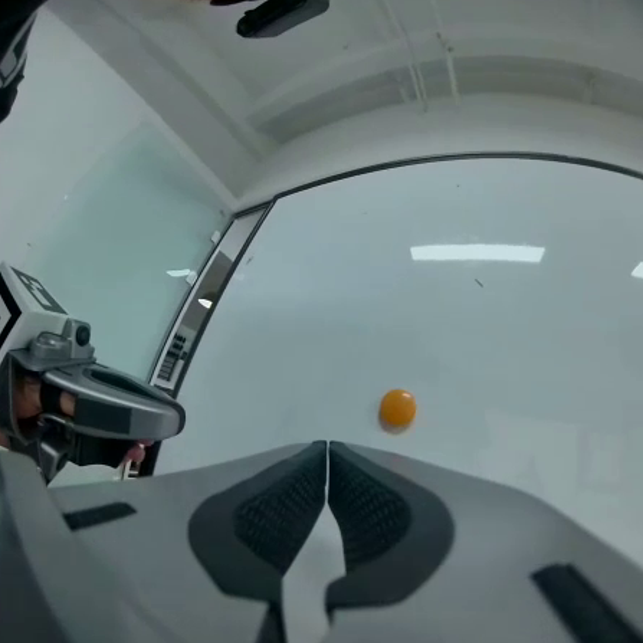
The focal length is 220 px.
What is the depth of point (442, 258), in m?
0.211
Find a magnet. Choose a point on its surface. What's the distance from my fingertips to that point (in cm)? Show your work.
Where the fingertips would meet: at (313, 435), depth: about 10.7 cm
Magnet: at (399, 410), depth: about 17.4 cm
Ahead = object depth - fingertip depth = 17.4 - 10.7 = 6.7 cm
Right of the fingertips: about 6.9 cm
Down from the fingertips: about 1.3 cm
Distance = sqrt(ahead^2 + right^2 + down^2) = sqrt(6.7^2 + 6.9^2 + 1.3^2) = 9.7 cm
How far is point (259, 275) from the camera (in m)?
0.352
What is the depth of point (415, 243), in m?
0.235
